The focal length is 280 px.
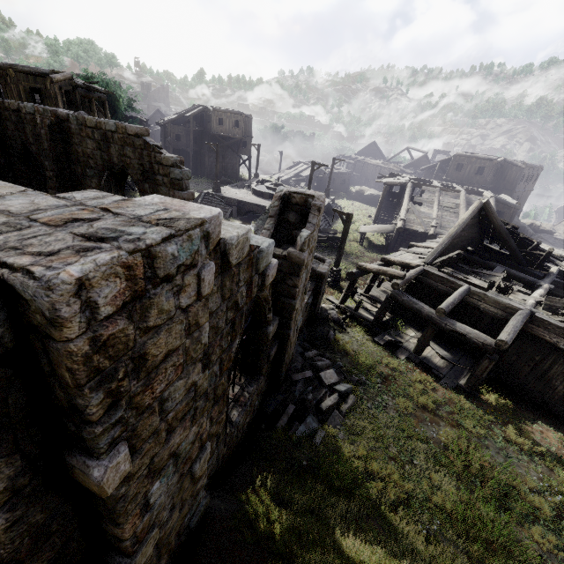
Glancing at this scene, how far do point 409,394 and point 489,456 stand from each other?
2.73 metres

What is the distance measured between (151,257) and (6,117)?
20867 millimetres

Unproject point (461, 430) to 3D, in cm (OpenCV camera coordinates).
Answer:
(591, 490, 930)

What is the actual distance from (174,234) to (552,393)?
15590mm

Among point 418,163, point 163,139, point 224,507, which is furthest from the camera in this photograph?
point 418,163

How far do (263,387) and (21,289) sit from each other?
24.0 feet

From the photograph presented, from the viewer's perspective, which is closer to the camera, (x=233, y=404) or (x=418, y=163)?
(x=233, y=404)

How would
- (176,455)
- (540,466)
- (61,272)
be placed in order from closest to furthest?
(61,272), (176,455), (540,466)

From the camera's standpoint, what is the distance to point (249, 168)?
1826 inches

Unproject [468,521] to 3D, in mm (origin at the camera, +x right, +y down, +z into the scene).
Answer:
(4366, 5604, 6605)

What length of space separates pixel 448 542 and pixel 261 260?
24.6 feet

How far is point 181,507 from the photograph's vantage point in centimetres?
353

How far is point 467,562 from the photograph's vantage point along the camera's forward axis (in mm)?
5980

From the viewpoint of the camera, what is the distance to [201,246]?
7.53 ft

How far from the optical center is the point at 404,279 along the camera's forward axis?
13.3 metres

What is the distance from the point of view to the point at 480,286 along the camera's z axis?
12.7m

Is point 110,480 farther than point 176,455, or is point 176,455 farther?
point 176,455

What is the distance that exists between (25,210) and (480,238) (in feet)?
75.7

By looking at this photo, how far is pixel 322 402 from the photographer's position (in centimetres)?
907

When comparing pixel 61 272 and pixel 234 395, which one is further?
pixel 234 395

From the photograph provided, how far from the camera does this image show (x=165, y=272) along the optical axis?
1957 mm

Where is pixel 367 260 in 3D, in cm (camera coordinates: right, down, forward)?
(699, -178, 2319)

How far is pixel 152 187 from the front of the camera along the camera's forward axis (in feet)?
44.2
